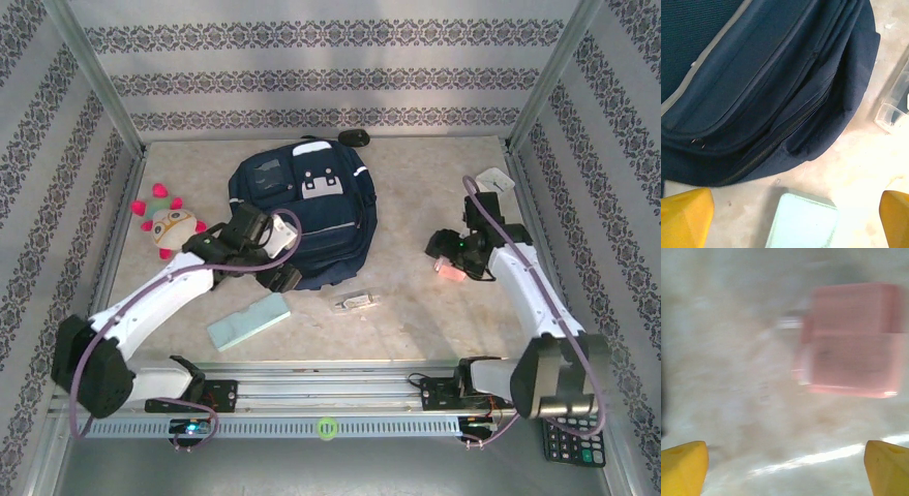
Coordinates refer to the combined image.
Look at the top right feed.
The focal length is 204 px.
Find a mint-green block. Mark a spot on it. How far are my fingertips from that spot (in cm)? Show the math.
Where the fingertips would meet: pixel (796, 200), depth ≈ 9.4 cm
Mint-green block: pixel (800, 222), depth ≈ 20.8 cm
Forward = object depth - fingertip depth = 20.8 - 9.4 = 11.4 cm
Right of the fingertips ≈ 0.6 cm
Down from the fingertips ≈ 6.5 cm
Total distance = sqrt(forward^2 + right^2 + down^2) = sqrt(11.4^2 + 0.6^2 + 6.5^2) = 13.1 cm
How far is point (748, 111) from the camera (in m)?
0.189
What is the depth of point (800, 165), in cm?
22.9
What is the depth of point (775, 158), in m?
0.173
